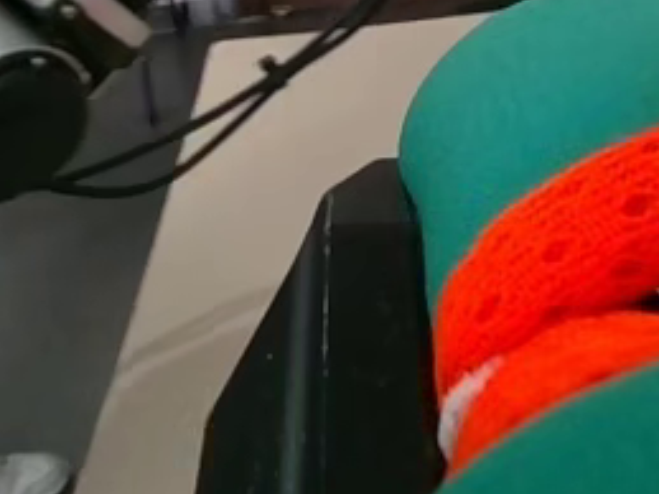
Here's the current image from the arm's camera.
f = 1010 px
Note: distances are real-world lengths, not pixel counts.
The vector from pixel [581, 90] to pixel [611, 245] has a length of 0.015 m.
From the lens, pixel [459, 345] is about 0.064 m away.
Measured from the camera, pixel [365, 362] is 0.068 m away.
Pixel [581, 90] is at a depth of 0.070 m.
